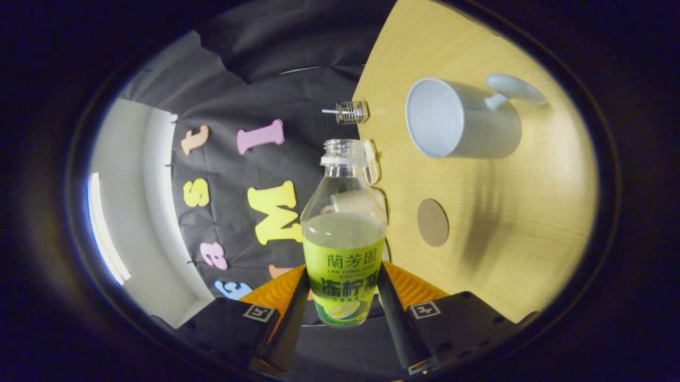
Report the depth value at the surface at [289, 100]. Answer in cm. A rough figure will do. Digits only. 76
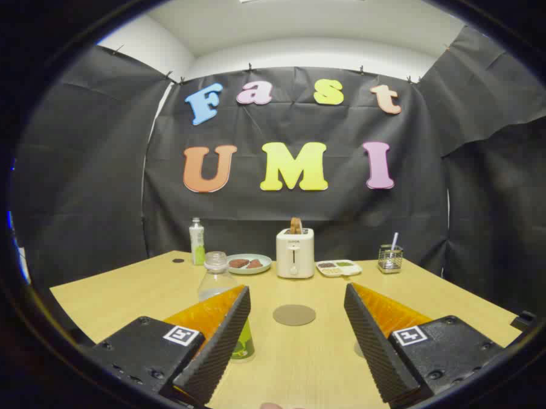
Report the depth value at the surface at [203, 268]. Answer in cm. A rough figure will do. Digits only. 69
